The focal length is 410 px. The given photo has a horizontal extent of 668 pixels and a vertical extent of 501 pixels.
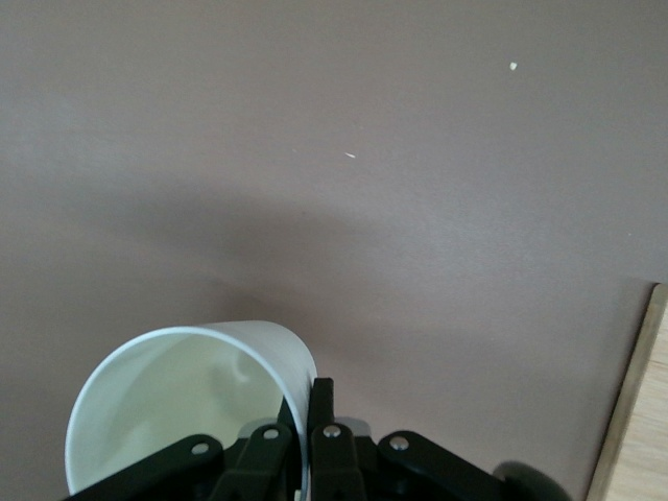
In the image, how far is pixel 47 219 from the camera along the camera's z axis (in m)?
0.280

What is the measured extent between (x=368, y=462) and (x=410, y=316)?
0.171 metres

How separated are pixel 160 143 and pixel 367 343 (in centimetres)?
19.7

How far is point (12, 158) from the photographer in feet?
0.912

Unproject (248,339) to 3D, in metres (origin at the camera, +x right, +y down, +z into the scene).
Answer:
(-0.030, 0.030, 0.139)

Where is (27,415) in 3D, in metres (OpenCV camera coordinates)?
(-0.223, 0.118, 0.289)

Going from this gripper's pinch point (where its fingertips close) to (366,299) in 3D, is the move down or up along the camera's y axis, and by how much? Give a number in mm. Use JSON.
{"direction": "up", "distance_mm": 28}

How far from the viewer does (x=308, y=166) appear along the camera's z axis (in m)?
0.271

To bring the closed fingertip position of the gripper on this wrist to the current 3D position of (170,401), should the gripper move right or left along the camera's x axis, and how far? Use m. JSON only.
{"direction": "left", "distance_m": 0.059}

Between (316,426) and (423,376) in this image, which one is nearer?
(316,426)

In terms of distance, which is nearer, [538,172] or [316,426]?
[316,426]

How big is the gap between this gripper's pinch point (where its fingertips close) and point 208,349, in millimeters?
60

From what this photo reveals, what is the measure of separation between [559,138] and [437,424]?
0.210 meters

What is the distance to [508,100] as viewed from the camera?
0.264 meters

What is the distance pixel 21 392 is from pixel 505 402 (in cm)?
34.4

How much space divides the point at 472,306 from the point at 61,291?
287 mm

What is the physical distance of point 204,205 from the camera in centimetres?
27.5

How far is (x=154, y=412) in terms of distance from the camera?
16.0 centimetres

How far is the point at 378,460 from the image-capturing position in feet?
0.359

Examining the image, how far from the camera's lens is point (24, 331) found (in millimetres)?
285

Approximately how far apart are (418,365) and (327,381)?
0.138 metres

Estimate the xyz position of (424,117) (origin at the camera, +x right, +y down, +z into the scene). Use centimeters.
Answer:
(5.8, -8.9, 26.7)

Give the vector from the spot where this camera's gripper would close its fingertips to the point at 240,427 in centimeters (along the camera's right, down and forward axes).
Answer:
(-3.6, 2.6, 3.3)

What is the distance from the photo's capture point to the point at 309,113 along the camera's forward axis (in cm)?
26.9
